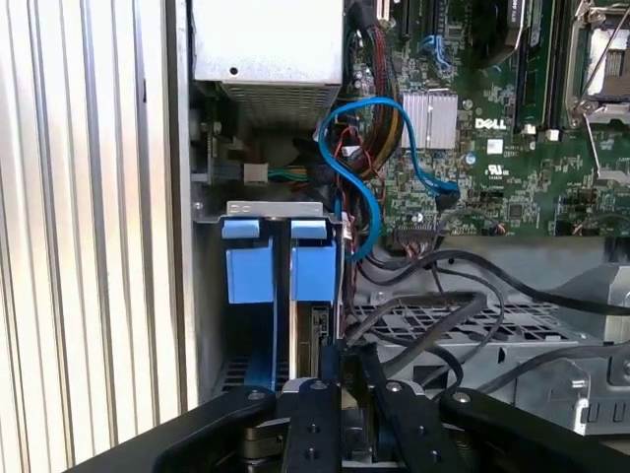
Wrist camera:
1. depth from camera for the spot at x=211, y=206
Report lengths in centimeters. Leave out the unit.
19.0
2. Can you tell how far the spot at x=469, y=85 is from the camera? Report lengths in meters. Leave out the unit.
0.309
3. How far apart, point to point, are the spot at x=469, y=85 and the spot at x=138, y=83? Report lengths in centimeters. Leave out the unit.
26.6
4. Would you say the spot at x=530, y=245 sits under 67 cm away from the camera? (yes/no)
yes
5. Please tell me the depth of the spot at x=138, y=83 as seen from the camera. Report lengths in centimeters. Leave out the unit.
31.3
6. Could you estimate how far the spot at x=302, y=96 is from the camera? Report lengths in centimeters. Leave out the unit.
18.6
